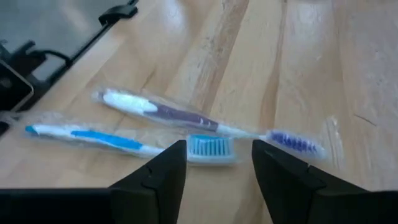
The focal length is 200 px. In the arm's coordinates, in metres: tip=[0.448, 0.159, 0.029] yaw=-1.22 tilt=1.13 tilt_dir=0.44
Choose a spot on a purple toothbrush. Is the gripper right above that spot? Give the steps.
Purple toothbrush: pixel (187, 116)
Where the gripper would land: (223, 168)
Error right in the image ≈ -0.024 m
Error up in the image ≈ 0.044 m
Image right, in the arm's axes = (cos(yaw), sin(yaw)) = (cos(-1.22), sin(-1.22)) = (0.344, -0.939)
Image up, in the arm's axes = (-sin(yaw), cos(yaw)) = (0.939, 0.344)
Move = error right × image right + error up × image up = -0.024 × (0.344, -0.939) + 0.044 × (0.939, 0.344) = (0.033, 0.038) m
Goal = tip + move = (0.448, 0.159) + (0.033, 0.038) = (0.481, 0.197) m
Distance to move = √(0.033² + 0.038²) = 0.050 m
Lined up (within 0.02 m)? 0.050 ≥ 0.02, so no
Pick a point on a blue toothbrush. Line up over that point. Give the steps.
Blue toothbrush: pixel (108, 138)
Where the gripper would land: (223, 168)
Error right in the image ≈ -0.084 m
Error up in the image ≈ 0.029 m
Image right, in the arm's axes = (cos(yaw), sin(yaw)) = (cos(-1.22), sin(-1.22)) = (0.344, -0.939)
Image up, in the arm's axes = (-sin(yaw), cos(yaw)) = (0.939, 0.344)
Move = error right × image right + error up × image up = -0.084 × (0.344, -0.939) + 0.029 × (0.939, 0.344) = (-0.002, 0.089) m
Goal = tip + move = (0.448, 0.159) + (-0.002, 0.089) = (0.446, 0.248) m
Distance to move = √((-0.002)² + 0.089²) = 0.089 m
Lined up before moving (within 0.02 m)? 0.089 ≥ 0.02, so no
